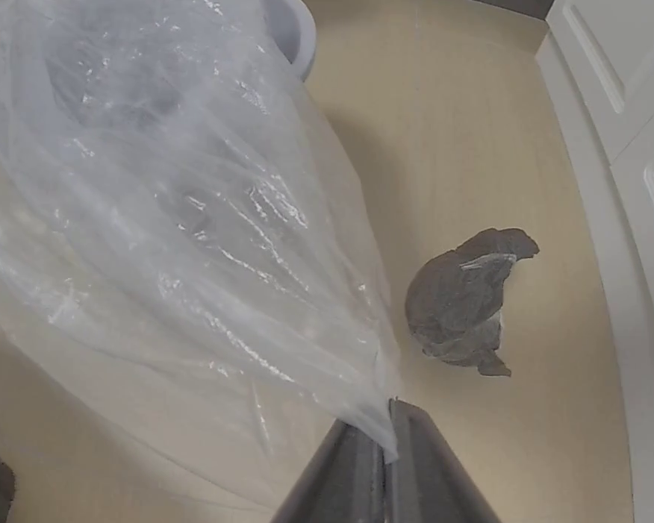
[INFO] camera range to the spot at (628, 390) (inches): 13.6
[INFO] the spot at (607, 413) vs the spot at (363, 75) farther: spot at (363, 75)
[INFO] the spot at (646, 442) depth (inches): 11.9
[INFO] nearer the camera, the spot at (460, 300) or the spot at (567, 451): spot at (460, 300)
